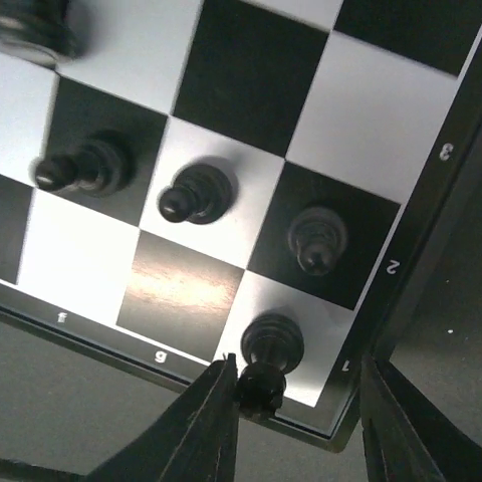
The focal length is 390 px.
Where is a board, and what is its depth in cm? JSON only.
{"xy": [339, 104], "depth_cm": 9.5}
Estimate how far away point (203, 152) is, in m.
0.101
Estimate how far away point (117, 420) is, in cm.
14.4
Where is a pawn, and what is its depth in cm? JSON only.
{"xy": [199, 196], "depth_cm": 9.0}
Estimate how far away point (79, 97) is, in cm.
10.1
